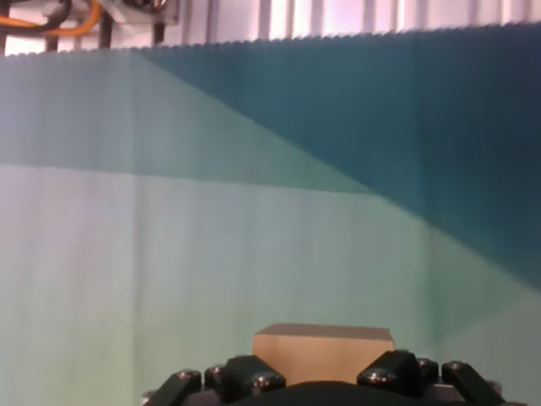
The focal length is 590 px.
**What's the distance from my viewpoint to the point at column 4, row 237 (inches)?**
17.8

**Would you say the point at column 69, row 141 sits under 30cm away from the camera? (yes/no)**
no

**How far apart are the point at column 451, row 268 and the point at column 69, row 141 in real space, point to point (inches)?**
11.7

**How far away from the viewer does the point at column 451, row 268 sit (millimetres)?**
415

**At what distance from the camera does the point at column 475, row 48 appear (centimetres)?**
42.9

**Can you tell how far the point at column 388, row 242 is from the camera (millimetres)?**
422

